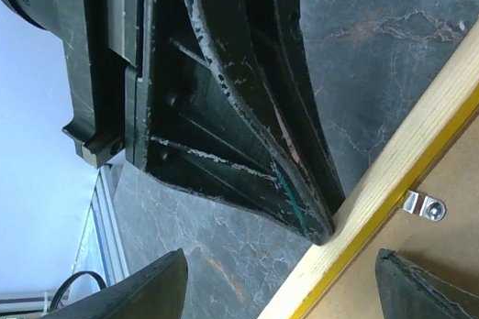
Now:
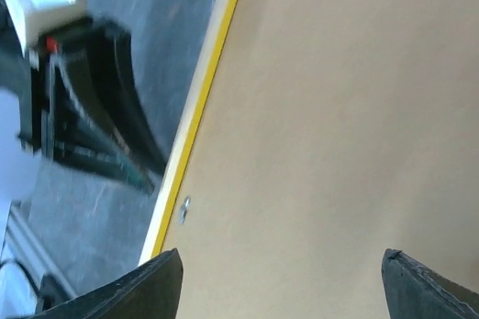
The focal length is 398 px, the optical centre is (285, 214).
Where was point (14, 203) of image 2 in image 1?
[102, 165]
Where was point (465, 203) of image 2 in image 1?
out of view
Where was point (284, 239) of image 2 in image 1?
out of view
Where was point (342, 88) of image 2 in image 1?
out of view
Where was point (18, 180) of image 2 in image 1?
hidden
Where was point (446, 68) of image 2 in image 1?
out of view
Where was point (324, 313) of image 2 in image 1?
out of view
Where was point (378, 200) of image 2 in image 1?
out of view
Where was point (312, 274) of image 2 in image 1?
out of view
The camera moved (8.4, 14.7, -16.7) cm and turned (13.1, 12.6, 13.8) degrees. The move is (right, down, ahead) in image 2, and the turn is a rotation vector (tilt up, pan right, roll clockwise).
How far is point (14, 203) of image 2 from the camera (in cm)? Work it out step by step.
Match in image 1: (102, 165)
Lens distortion: small
Without the rotation = (102, 165) rotated by (-13.1, -12.6, -13.8) degrees = (-17, 319)
Parallax in y = 319 - 203 = 116 px
Pixels from centre = 319 - 214 = 105 px
Depth = (focal length × move down - pixels from centre × move ahead) / parallax = (398 × 14.7 - 105 × (-16.7)) / 116 = (5850.6 - (-1753.5)) / 116 = 7604.1 / 116 = 65.6 cm
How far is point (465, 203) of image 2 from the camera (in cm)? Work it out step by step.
Match in image 1: out of view, so can't triangulate
Estimated depth ≈ 19.2 cm
